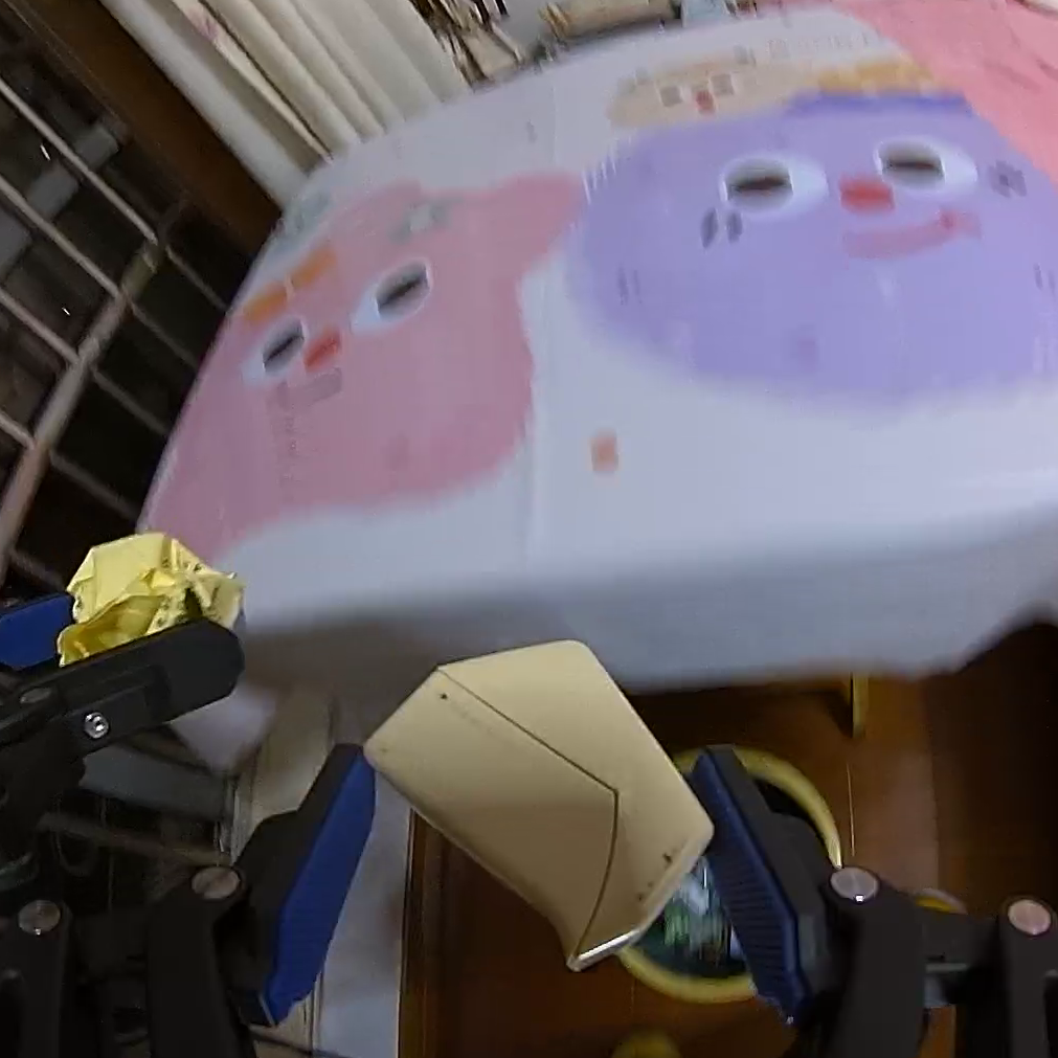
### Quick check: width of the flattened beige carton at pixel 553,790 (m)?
0.04 m

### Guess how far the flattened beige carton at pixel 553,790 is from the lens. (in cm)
10 cm

